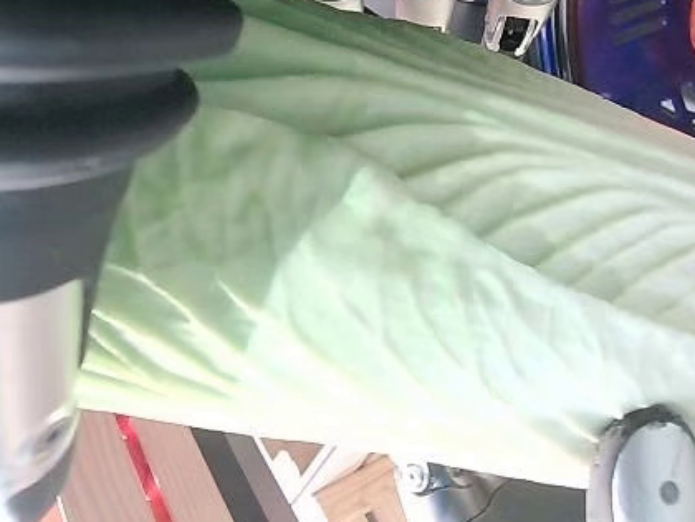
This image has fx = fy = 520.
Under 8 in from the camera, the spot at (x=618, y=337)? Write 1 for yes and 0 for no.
1

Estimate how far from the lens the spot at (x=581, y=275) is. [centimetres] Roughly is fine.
That's 9 cm.

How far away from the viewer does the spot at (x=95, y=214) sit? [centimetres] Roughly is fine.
I'd say 6 cm.

